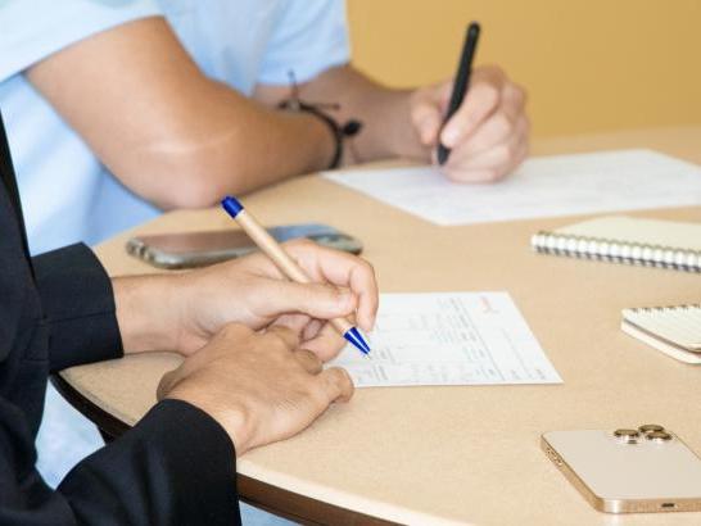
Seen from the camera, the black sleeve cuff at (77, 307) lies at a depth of 49 in.
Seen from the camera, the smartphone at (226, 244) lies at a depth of 54 in.
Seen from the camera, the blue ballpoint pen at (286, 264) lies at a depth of 47 in.
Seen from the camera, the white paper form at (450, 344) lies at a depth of 46 in.
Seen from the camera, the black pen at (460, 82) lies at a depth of 63 in.
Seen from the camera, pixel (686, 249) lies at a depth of 52 in.
